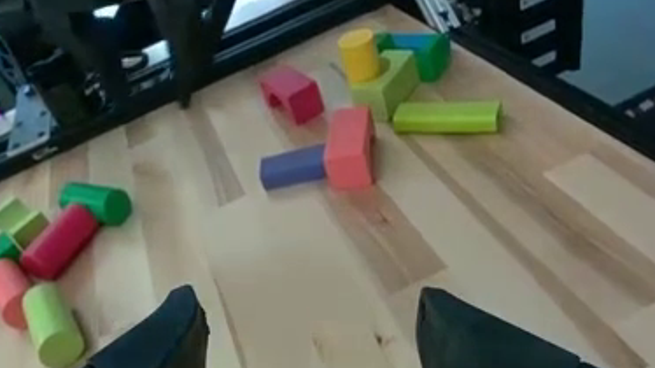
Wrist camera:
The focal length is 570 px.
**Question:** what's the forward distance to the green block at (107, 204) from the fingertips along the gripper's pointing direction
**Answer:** 33.9 cm or so.

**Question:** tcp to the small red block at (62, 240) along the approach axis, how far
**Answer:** I'd say 31.9 cm.

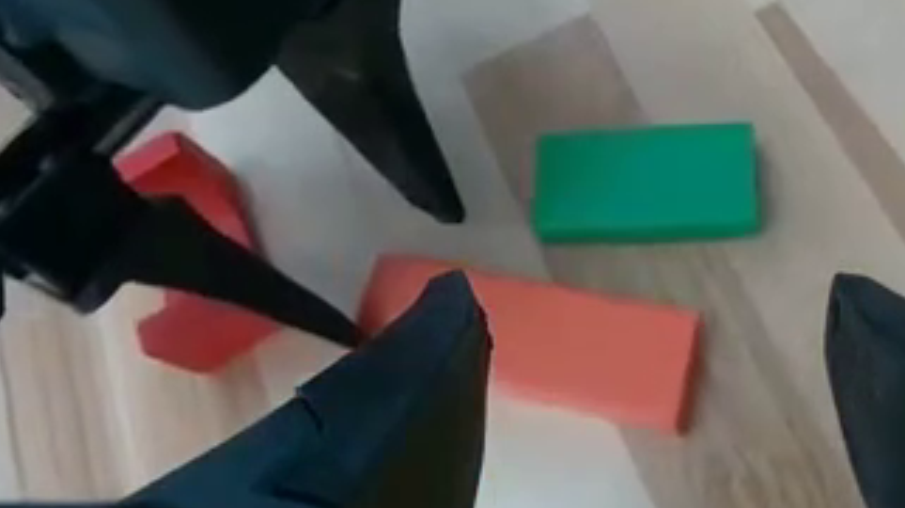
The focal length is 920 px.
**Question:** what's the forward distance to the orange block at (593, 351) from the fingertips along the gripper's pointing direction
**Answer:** 10.4 cm or so.

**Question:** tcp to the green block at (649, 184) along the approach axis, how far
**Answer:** I'd say 13.4 cm.

